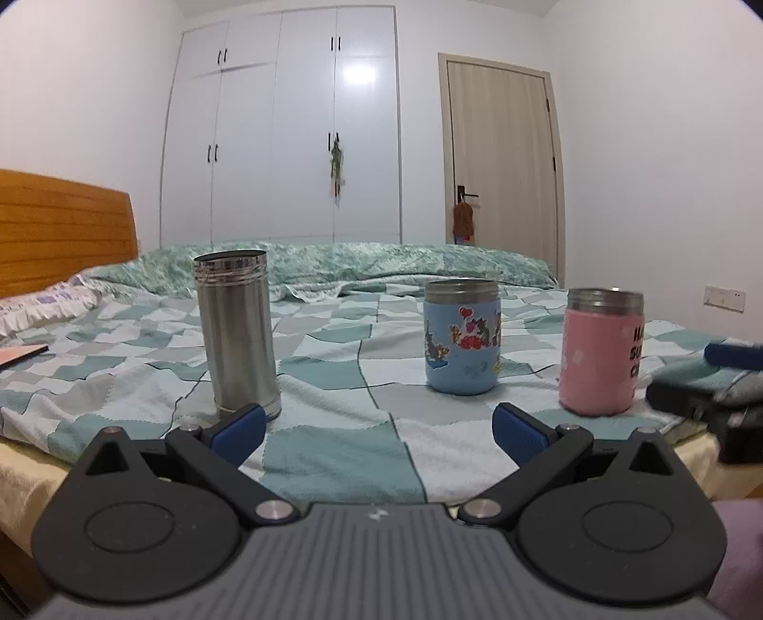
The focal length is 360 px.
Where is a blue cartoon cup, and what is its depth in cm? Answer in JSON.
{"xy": [461, 336], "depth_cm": 34.4}
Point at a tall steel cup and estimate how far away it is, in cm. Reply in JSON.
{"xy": [237, 336], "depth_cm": 27.6}
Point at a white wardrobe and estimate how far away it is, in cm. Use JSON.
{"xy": [282, 124], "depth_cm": 215.6}
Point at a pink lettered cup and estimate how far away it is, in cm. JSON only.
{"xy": [602, 351], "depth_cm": 26.8}
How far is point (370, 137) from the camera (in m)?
2.21
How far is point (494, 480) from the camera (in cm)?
20.1
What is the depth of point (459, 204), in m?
2.29
